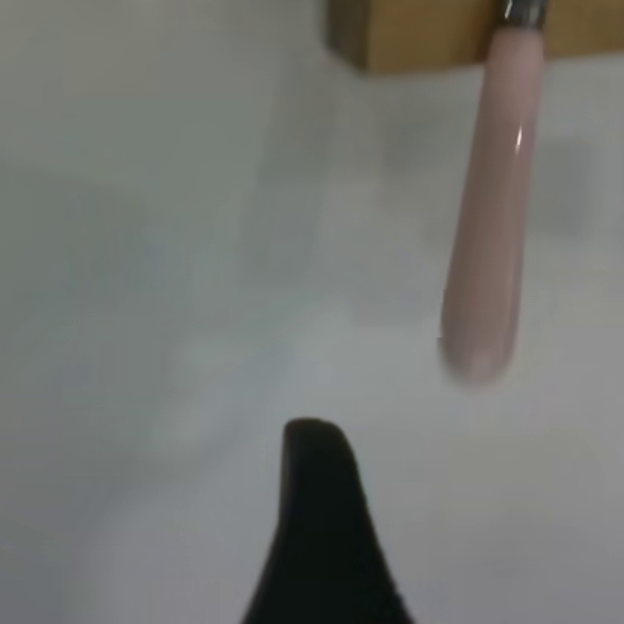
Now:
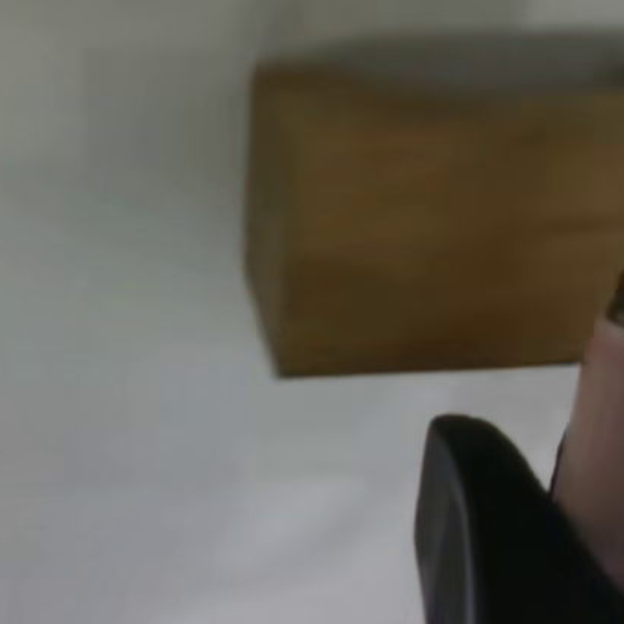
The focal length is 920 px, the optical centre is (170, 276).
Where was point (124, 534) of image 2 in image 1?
[237, 303]
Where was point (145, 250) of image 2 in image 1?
[253, 62]
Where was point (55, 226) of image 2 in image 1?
[189, 45]
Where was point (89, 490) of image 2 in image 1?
[211, 265]
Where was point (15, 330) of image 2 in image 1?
[160, 131]
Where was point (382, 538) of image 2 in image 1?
[432, 302]
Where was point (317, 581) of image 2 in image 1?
[383, 341]
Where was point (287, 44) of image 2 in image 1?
out of view
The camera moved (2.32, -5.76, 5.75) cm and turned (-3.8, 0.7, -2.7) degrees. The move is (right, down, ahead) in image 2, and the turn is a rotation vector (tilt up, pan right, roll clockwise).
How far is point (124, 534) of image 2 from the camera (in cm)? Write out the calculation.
Match in image 1: (237, 303)
Lens distortion: small
Corrected for the turn = (237, 303) rotated by (3.8, -0.7, 2.7) degrees = (226, 245)
Parallax in y = 245 - 534 = -289 px
Pixels from centre = 245 - 276 = -31 px
Depth = (focal length * move down - pixels from centre * move ahead) / parallax = (920 * (-5.76) - (-31) * 5.75) / (-289) = (-5299.2 - (-178.25)) / (-289) = -5120.95 / (-289) = 17.7 cm
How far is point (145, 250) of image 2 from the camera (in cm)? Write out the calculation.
Match in image 1: (253, 62)
Lens distortion: small
Corrected for the turn = (253, 62) rotated by (3.8, -0.7, 2.7) degrees = (255, 1)
Parallax in y = 1 - 250 = -249 px
Pixels from centre = 1 - 276 = -275 px
Depth = (focal length * move down - pixels from centre * move ahead) / parallax = (920 * (-5.76) - (-275) * 5.75) / (-249) = (-5299.2 - (-1581.25)) / (-249) = -3717.95 / (-249) = 14.9 cm
